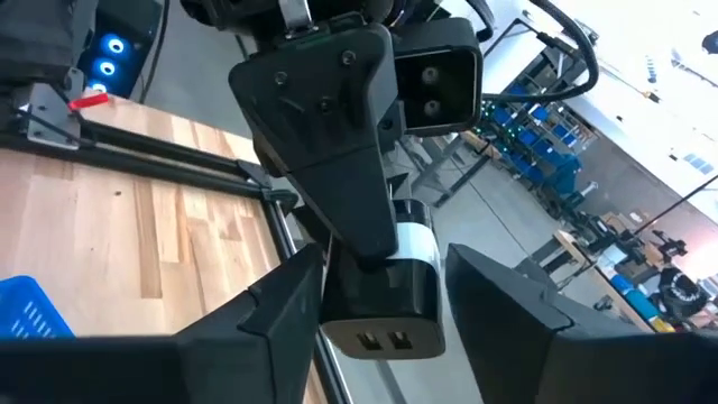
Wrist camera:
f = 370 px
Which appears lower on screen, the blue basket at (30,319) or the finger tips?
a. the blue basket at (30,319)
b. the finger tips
a. the blue basket at (30,319)
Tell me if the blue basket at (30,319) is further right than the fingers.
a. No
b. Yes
a. No
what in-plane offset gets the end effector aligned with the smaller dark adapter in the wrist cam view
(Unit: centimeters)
left: 0.5 centimetres / down: 0.6 centimetres
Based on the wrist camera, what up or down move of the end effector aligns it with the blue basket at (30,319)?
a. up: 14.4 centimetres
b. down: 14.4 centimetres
b. down: 14.4 centimetres
